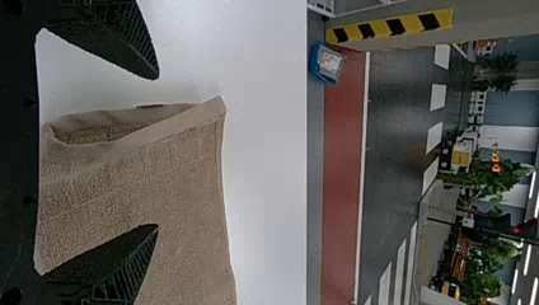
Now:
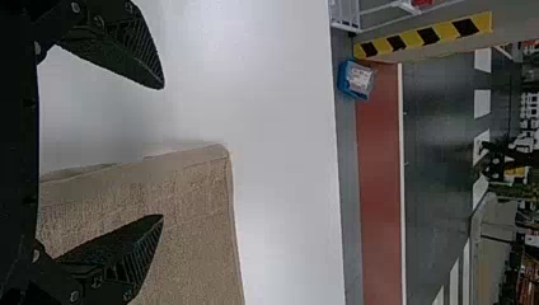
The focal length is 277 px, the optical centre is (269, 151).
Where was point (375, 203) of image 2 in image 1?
[337, 185]
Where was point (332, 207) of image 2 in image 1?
[301, 173]
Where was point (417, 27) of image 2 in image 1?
[386, 17]
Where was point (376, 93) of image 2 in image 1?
[345, 79]
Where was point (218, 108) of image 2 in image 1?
[201, 66]
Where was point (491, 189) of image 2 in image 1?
[439, 177]
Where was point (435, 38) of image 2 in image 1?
[401, 30]
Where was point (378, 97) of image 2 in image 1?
[345, 83]
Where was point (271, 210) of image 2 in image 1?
[246, 169]
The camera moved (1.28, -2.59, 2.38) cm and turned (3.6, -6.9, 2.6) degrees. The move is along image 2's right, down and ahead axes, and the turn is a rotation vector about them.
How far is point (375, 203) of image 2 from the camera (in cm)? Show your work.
Match in image 1: (337, 185)
Lens distortion: small
Without the rotation = (337, 185) rotated by (-3.6, 6.9, -2.6) degrees = (376, 200)
Parallax in y = 200 - 203 = -3 px, too small to triangulate
Depth ~ 242.2 cm
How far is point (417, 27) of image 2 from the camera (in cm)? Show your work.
Match in image 1: (386, 17)
Lens distortion: small
Without the rotation = (386, 17) rotated by (-3.6, 6.9, -2.6) degrees = (417, 25)
Parallax in y = 25 - 27 = -2 px, too small to triangulate
Depth ~ 166.9 cm
